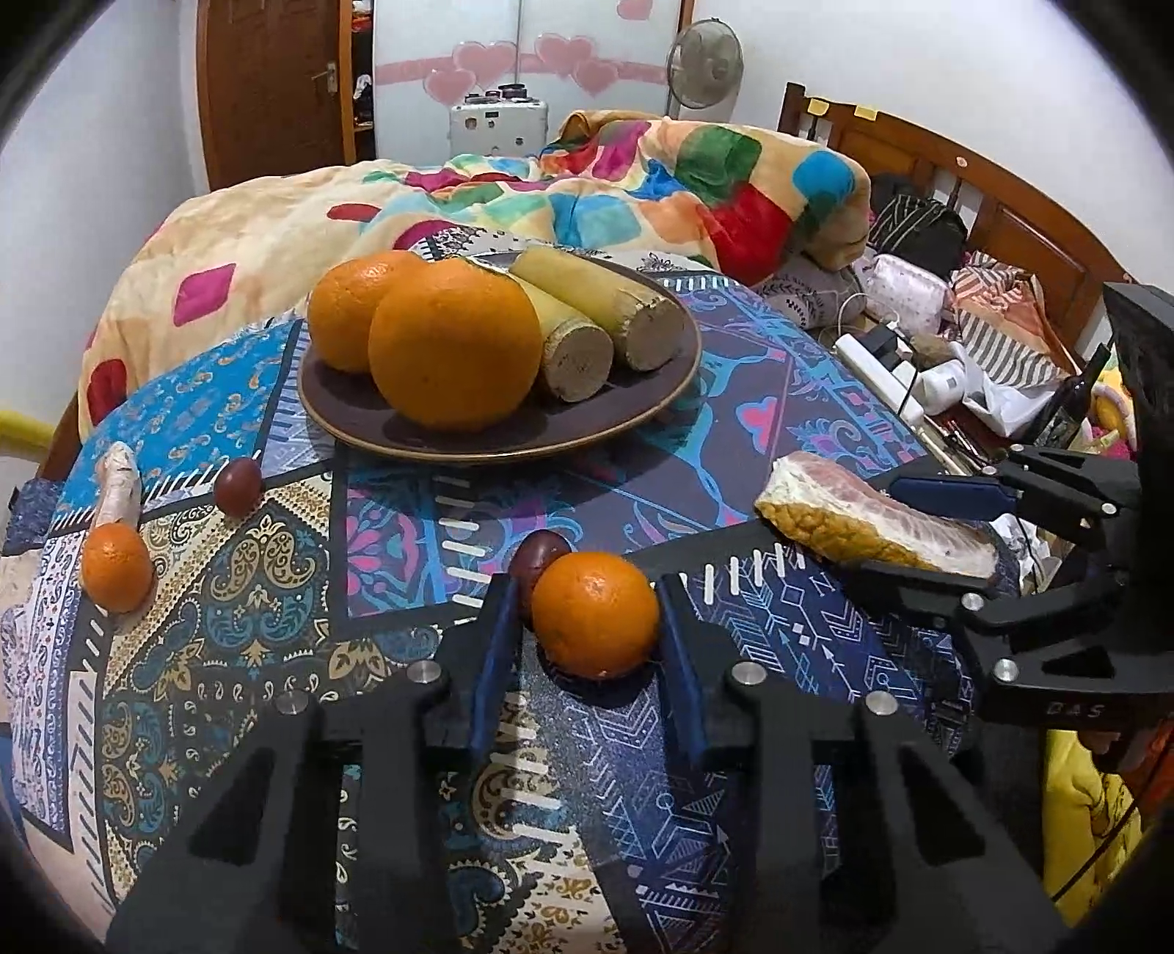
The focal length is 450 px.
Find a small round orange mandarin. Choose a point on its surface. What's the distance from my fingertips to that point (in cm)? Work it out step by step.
Where the fingertips would meet: at (587, 590), depth ≈ 13.1 cm
Small round orange mandarin: at (595, 613), depth ≈ 9.9 cm
Ahead = object depth − fingertip depth = 9.9 − 13.1 = -3.2 cm
Right of the fingertips ≈ 0.2 cm
Down from the fingertips ≈ -0.3 cm
Distance = √(ahead² + right² + down²) = √((-3.2)² + 0.2² + (-0.3)²) = 3.2 cm
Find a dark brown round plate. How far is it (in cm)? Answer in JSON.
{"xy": [646, 412], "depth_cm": 16.0}
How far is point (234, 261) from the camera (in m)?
0.38
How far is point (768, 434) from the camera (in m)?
0.19
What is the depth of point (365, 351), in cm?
16.4
